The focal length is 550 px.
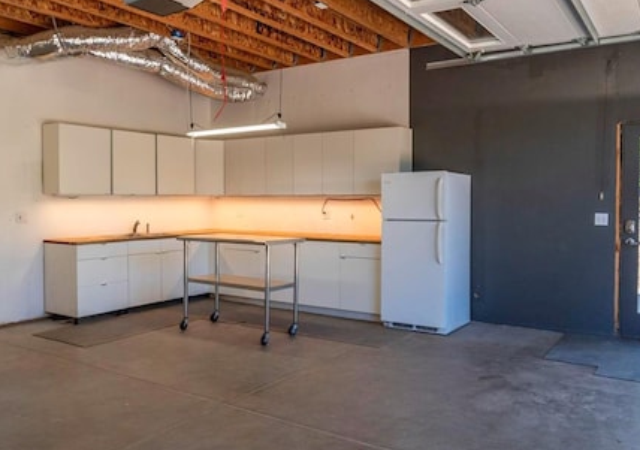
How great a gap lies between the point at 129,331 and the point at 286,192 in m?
2.42

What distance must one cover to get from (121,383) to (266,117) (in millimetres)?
4354

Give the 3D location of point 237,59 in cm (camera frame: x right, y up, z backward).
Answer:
(-103, 209, -707)

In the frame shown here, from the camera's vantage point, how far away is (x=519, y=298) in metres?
5.63

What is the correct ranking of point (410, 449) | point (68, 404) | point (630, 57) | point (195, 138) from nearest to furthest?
point (410, 449)
point (68, 404)
point (630, 57)
point (195, 138)

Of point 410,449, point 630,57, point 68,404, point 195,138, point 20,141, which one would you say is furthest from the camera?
point 195,138

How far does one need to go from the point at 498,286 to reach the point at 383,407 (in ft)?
8.88

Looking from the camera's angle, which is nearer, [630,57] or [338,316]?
[630,57]

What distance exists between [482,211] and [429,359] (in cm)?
197

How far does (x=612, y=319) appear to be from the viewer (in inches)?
202

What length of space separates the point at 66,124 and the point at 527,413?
5.25m

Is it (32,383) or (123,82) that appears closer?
(32,383)

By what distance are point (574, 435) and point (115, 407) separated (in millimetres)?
2821

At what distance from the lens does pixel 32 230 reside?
614 centimetres

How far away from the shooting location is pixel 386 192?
18.6 feet

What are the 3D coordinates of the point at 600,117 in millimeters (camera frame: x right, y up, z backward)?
(2690, 1033, -5159)

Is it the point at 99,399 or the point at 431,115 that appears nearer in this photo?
the point at 99,399

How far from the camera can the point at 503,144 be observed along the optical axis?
5.71 m

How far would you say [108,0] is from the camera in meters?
4.71

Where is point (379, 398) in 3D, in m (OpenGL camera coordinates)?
(0.40, -1.17, -3.72)

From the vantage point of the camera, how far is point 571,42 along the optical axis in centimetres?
505

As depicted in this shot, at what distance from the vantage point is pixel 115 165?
6.51 meters

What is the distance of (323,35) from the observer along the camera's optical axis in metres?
6.07
